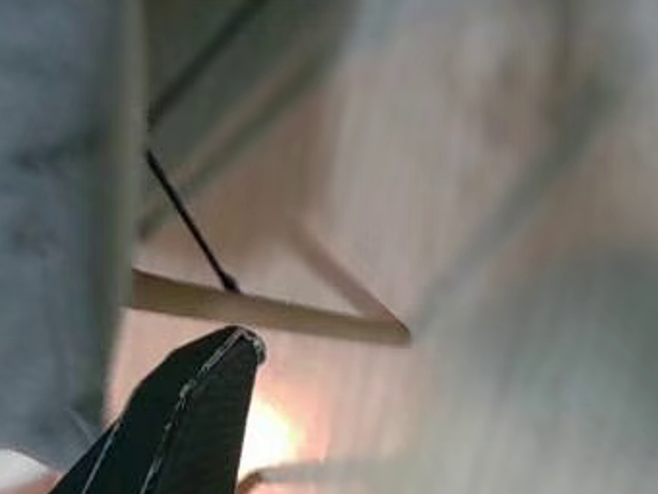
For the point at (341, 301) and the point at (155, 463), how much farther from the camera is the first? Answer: About 29.5 inches.
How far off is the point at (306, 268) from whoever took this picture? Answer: About 33.8 inches.
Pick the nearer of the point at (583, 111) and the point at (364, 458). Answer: The point at (583, 111).
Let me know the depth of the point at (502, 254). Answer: About 28.2 inches.
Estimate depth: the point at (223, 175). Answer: About 36.0 inches.
